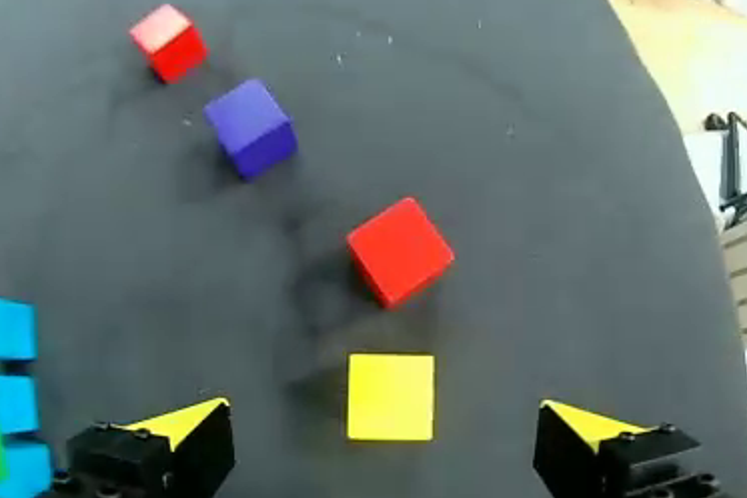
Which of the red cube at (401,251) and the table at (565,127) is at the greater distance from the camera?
The table
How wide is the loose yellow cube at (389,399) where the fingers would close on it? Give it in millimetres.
About 31 mm
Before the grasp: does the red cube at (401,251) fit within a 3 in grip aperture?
Yes
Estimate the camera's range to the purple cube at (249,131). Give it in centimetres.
About 16.6 cm
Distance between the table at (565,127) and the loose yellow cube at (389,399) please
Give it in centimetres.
About 16.6 cm
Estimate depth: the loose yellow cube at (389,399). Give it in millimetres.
About 141 mm
